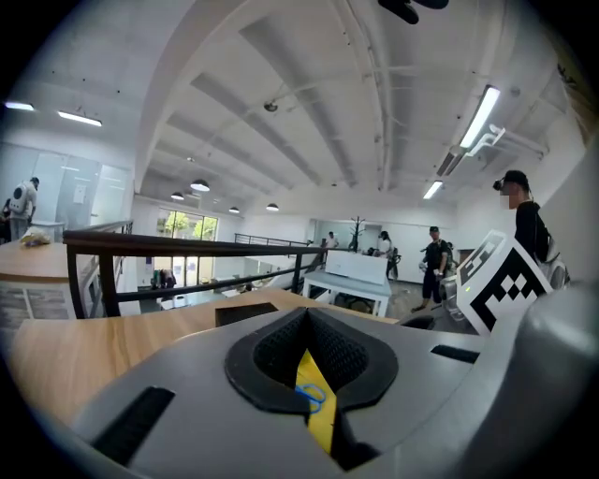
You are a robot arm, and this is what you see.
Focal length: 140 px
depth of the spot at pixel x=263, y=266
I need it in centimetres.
767.4 centimetres

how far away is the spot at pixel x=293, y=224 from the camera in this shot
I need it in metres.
6.208 metres

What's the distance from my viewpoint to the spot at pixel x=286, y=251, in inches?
47.1 inches

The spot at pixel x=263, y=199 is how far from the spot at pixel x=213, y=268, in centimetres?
414.2 centimetres

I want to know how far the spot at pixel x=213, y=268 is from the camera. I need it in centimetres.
599.6 centimetres

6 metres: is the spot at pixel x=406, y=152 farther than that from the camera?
no

